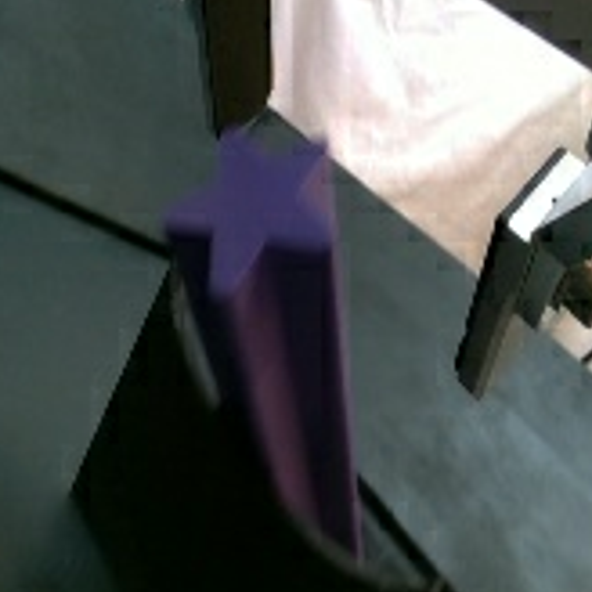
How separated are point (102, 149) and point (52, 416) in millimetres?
278

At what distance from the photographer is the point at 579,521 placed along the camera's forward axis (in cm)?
36.9

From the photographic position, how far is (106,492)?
200 millimetres

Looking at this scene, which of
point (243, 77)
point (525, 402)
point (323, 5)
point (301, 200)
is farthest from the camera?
point (323, 5)

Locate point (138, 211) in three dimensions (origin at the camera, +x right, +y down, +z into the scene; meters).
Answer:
(-0.138, -0.055, 0.503)

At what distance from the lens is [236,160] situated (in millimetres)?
144

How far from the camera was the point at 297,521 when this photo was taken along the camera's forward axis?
15.6cm

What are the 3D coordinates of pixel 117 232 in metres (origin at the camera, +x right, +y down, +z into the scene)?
(-0.151, -0.040, 0.486)

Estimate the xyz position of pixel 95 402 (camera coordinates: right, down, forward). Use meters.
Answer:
(-0.095, 0.038, 0.268)

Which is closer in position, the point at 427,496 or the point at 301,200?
the point at 301,200

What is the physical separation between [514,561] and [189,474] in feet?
0.858

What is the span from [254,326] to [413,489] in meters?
0.283

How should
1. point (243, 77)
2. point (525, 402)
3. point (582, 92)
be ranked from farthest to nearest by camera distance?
1. point (582, 92)
2. point (525, 402)
3. point (243, 77)

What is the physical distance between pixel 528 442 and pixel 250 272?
0.343m

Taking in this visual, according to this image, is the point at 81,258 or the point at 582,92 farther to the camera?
the point at 582,92

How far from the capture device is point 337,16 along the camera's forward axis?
75.1 cm

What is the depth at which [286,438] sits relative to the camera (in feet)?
0.540

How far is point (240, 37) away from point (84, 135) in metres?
0.350

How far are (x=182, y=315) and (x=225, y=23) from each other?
7.8cm

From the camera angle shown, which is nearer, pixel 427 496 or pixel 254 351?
pixel 254 351

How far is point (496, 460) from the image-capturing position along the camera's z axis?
1.303 feet

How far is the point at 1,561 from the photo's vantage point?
0.545ft

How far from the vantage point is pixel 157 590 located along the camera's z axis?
181mm
